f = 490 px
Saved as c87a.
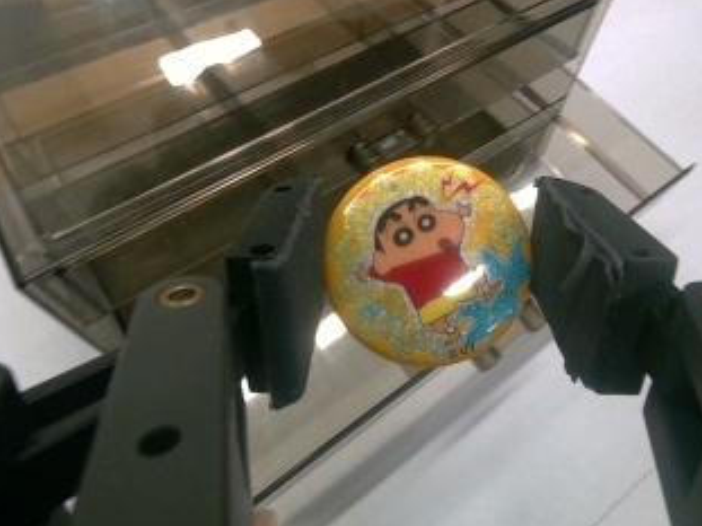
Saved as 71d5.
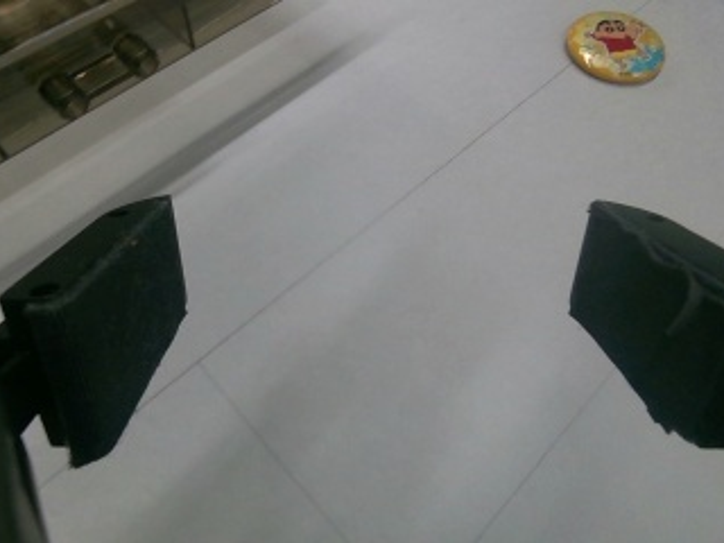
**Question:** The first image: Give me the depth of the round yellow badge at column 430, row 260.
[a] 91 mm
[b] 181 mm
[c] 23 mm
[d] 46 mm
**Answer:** a

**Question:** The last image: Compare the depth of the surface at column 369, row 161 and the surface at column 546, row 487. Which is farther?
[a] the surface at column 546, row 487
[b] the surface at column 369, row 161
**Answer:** b

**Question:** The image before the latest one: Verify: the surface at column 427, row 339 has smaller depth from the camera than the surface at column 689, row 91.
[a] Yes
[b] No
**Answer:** a

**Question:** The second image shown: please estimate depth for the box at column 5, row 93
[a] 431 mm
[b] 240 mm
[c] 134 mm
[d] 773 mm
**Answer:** c

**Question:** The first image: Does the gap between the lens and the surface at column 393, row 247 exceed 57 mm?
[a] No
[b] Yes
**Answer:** b

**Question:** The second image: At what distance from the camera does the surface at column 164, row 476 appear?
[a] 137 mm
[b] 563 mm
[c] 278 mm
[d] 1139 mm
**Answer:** a

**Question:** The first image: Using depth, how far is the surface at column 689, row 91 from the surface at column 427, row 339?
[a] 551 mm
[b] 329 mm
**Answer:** b

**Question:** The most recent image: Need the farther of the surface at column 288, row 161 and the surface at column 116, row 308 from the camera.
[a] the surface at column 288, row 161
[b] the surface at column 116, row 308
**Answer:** a

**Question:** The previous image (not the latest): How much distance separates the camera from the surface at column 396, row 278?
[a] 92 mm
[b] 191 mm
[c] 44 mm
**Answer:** a

